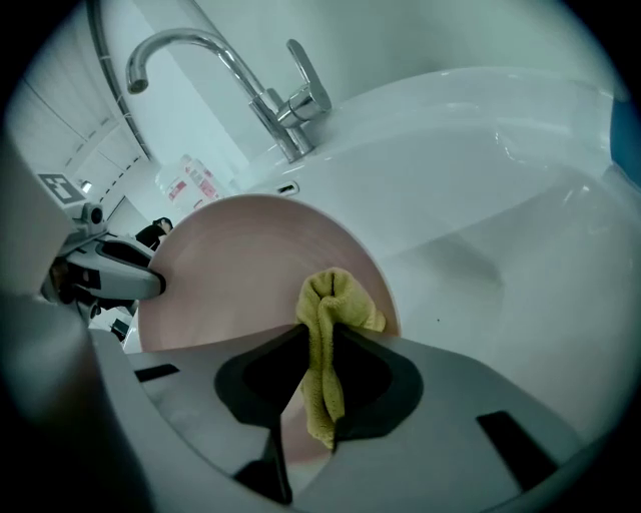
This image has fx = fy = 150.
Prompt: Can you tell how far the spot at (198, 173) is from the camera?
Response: Roughly 35.0 cm from the viewpoint.

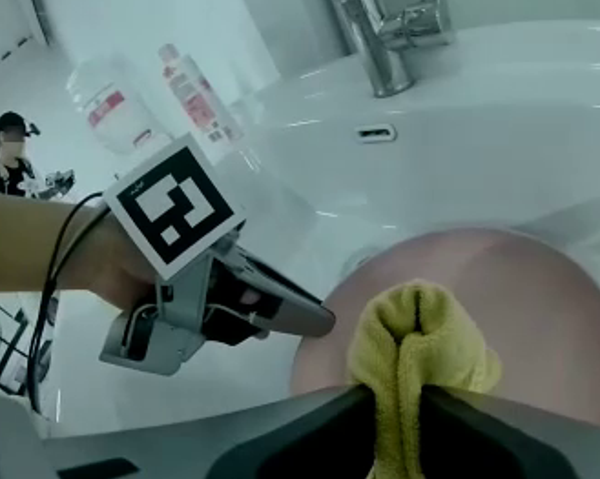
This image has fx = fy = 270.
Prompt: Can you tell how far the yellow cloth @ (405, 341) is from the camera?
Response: Roughly 9.4 cm from the viewpoint.

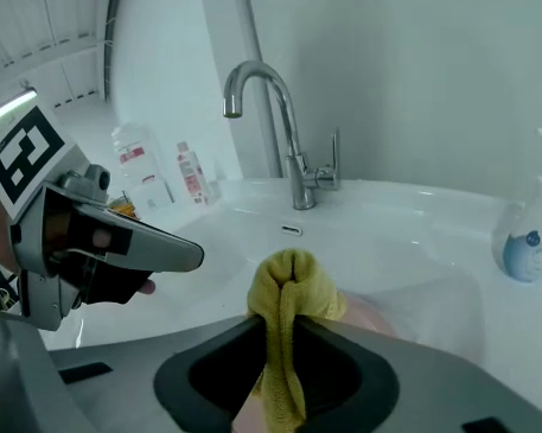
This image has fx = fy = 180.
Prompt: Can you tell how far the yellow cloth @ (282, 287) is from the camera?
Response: Roughly 10.3 cm from the viewpoint.

